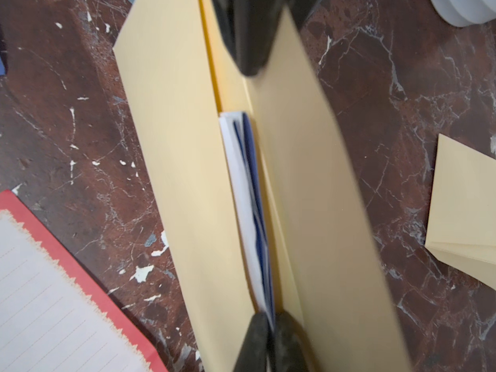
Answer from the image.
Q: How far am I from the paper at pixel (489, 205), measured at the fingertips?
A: 0.325 metres, roughly.
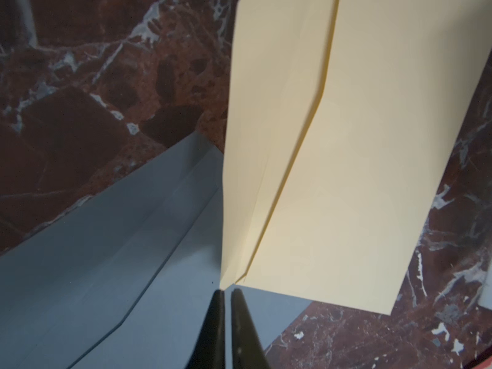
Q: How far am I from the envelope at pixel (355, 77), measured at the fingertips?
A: 0.126 metres, roughly.
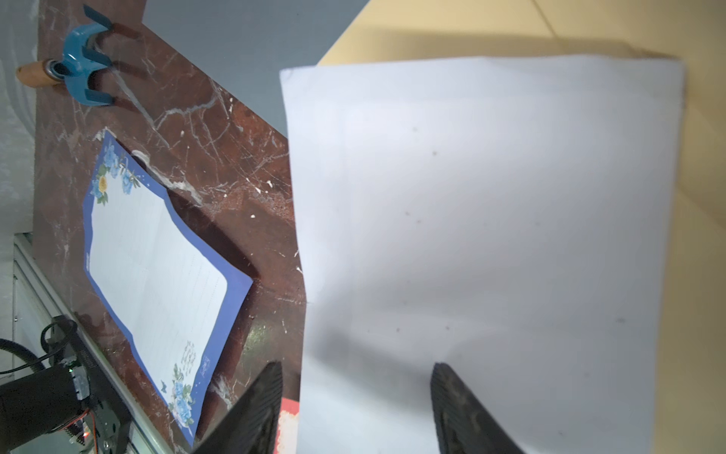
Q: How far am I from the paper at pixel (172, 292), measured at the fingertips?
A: 0.195 metres, roughly.
